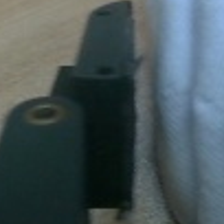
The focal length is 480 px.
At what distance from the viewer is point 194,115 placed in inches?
3.28

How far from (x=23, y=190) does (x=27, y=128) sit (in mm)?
13

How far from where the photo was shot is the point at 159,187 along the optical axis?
107mm

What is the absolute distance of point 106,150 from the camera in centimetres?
8.1

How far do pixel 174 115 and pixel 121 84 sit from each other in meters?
0.014

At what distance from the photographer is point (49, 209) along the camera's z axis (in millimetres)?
58

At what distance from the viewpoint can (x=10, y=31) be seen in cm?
12.0

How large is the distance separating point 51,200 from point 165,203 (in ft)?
0.166

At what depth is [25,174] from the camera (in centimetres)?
6.4

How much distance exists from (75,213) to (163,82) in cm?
3.7

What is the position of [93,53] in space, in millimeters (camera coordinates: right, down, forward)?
(-3, -10, 83)

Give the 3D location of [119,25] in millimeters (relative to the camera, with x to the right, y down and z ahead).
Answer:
(2, -17, 92)

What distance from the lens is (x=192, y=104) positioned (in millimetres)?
84

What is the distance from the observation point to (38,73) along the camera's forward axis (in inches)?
4.59

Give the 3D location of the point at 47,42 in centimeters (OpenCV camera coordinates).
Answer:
(-1.6, -1.7, 11.9)

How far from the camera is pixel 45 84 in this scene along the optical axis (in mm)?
116
